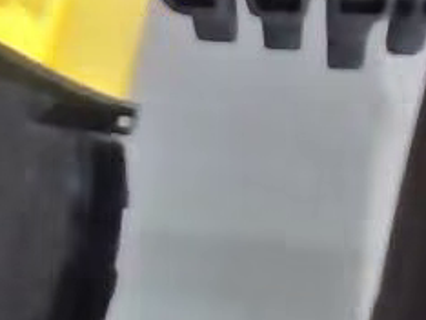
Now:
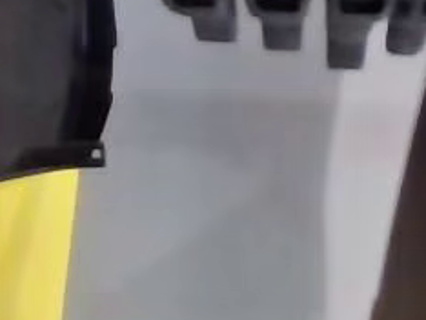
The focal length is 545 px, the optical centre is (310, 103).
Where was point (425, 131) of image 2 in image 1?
on the gripper
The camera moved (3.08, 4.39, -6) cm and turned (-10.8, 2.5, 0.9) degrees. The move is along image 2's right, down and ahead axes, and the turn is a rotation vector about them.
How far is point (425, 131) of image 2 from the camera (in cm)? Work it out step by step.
Match in image 1: it moves with the camera, so can't triangulate
Depth by eye ≈ 6.2 cm
